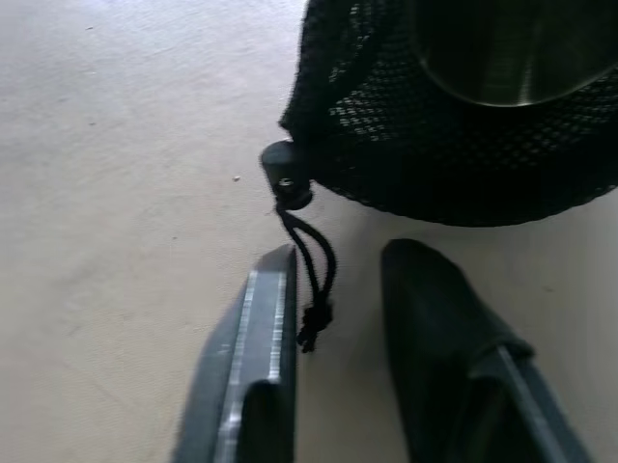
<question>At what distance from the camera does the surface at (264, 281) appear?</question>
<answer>76 mm, roughly.</answer>
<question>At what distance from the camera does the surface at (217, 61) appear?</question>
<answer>159 mm, roughly.</answer>
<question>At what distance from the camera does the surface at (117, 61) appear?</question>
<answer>174 mm, roughly.</answer>
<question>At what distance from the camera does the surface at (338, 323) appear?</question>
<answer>93 mm, roughly.</answer>
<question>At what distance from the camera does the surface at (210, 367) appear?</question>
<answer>60 mm, roughly.</answer>
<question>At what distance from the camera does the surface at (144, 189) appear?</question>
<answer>132 mm, roughly.</answer>
